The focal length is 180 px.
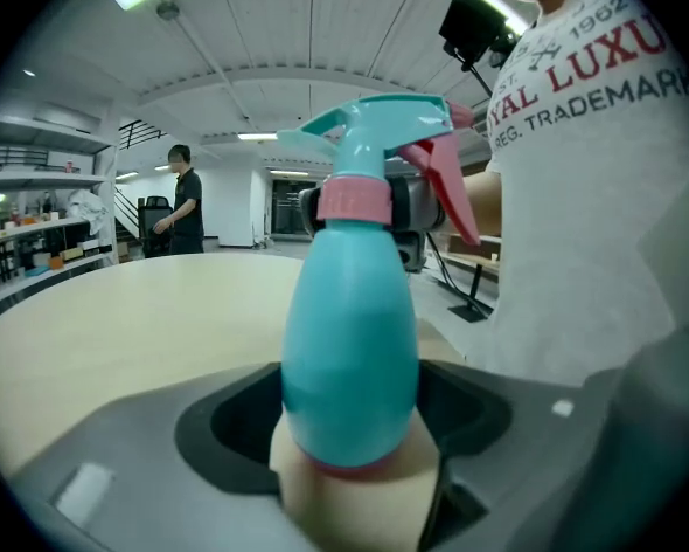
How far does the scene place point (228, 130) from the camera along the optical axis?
2727mm

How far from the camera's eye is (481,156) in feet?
8.18

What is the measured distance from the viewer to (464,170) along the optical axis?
3.08 m

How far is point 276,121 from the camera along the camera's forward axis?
262.1cm

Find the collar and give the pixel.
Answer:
(354, 197)

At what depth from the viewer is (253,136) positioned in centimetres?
246.1
